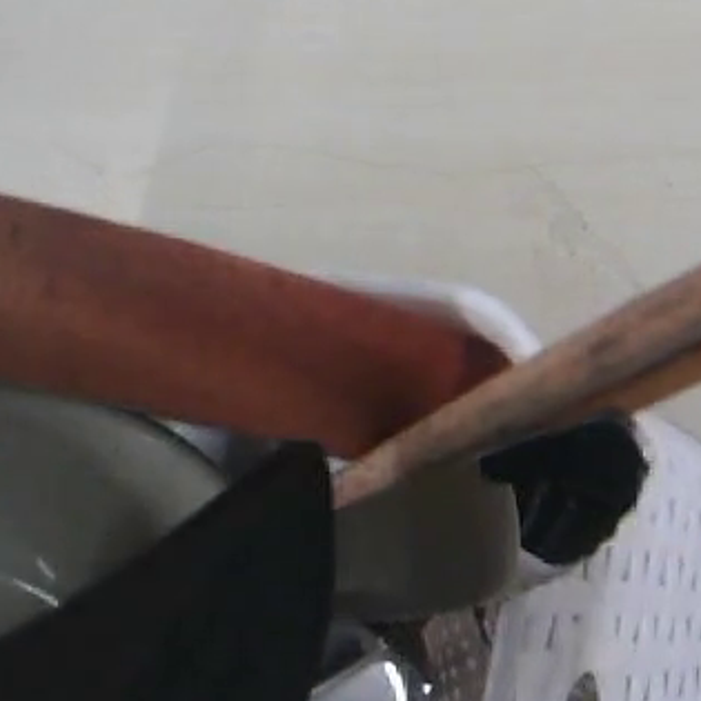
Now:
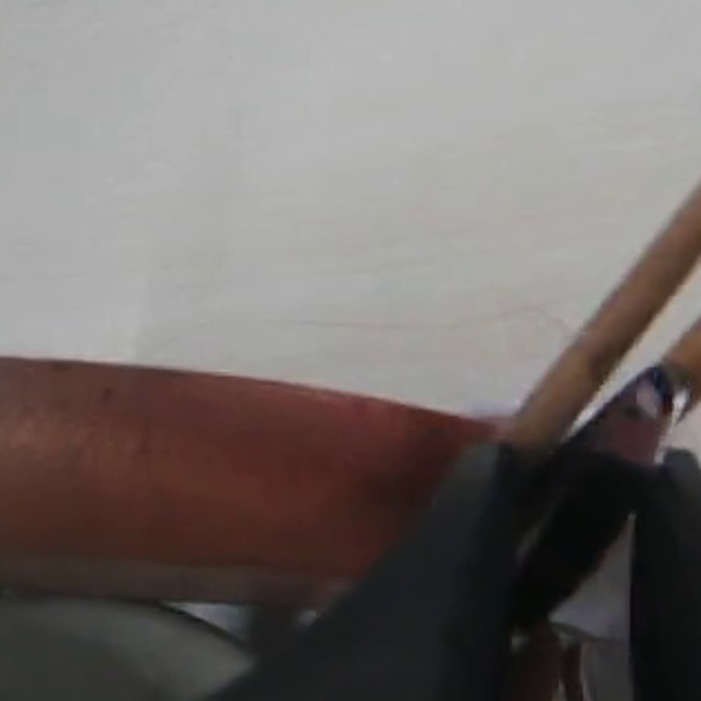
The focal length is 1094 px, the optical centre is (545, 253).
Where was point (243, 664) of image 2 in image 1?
[214, 486]
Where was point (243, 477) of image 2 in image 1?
[145, 326]
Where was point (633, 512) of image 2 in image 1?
on the gripper
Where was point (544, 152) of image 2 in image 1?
[568, 5]
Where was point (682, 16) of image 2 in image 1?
out of view
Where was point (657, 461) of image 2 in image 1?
on the gripper
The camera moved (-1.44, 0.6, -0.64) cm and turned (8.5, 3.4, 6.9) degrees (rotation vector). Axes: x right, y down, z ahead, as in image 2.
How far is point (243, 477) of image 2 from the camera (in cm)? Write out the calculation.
In image 1: (145, 326)
Lens distortion: small
With the camera's turn undone = (145, 326) rotated by (-8.5, -3.4, -6.9) degrees = (81, 550)
Parallax in x = 81 - 243 = -162 px
Pixels from centre = 81 - 545 = -464 px
Depth = (focal length × move right - pixels from centre × move ahead) / parallax = (1094 × (-1.44) - (-464) × (-0.64)) / (-162) = (-1575.36 - 296.96) / (-162) = -1872.32 / (-162) = 11.6 cm
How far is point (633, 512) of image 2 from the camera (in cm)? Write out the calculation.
In image 1: it moves with the camera, so can't triangulate
Depth by eye ≈ 11.4 cm
